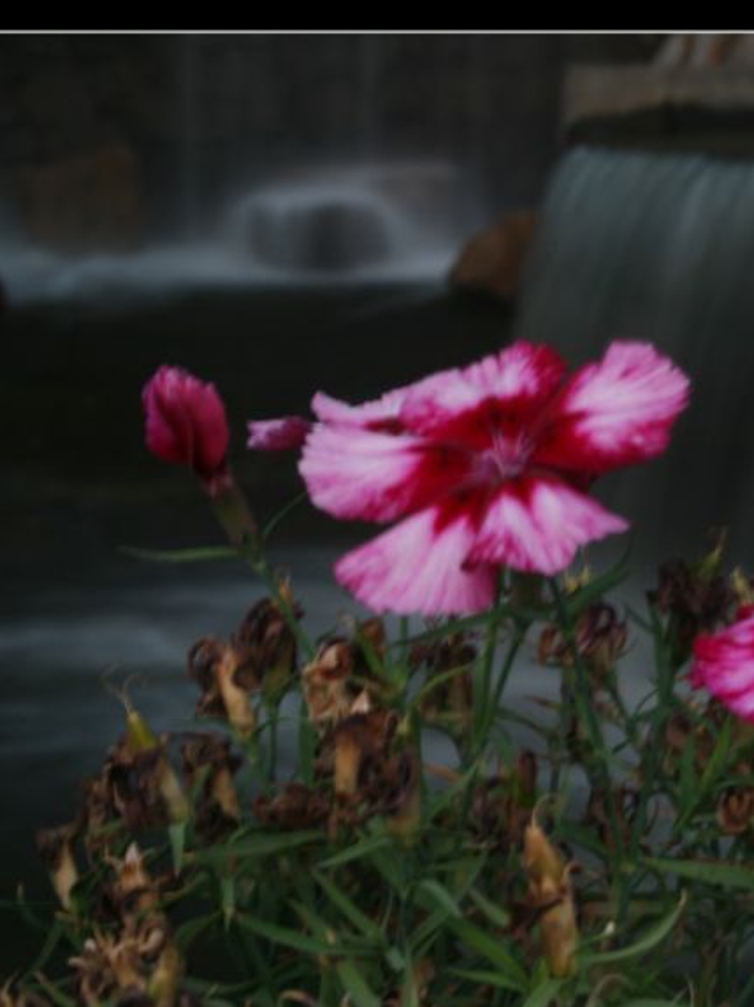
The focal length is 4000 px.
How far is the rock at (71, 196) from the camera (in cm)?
613.3
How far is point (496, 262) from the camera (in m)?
4.645
